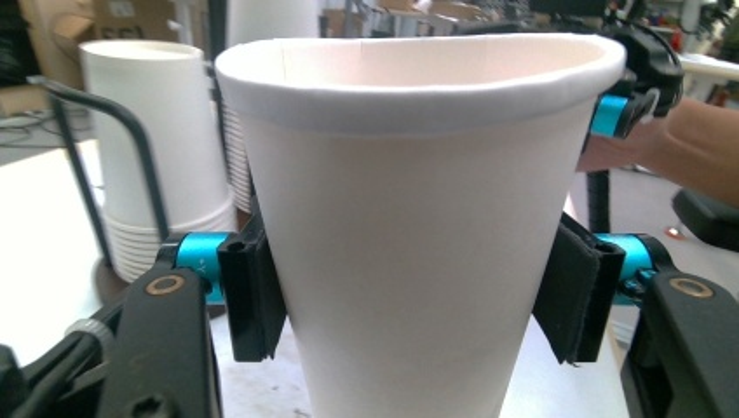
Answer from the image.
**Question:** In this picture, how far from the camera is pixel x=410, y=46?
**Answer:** around 0.086 meters

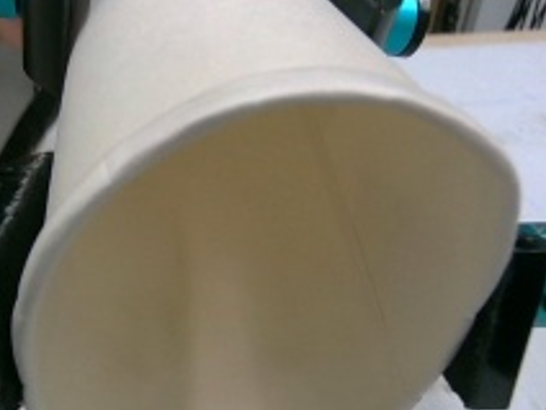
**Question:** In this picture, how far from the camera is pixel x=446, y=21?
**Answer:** around 2.046 meters

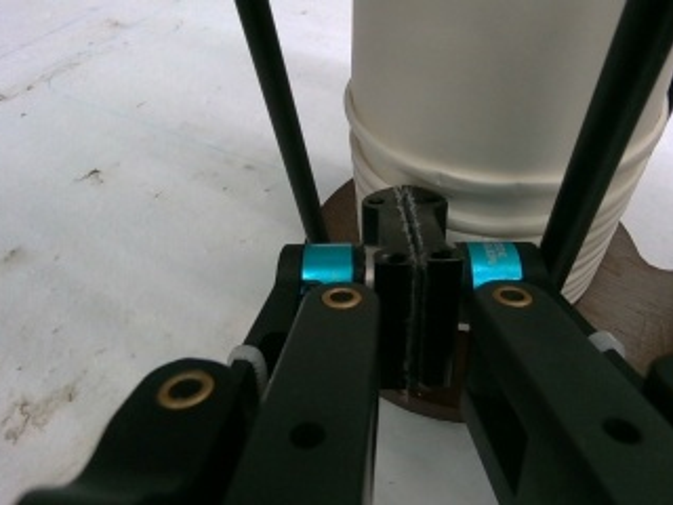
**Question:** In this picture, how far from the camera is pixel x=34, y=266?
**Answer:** around 0.183 meters

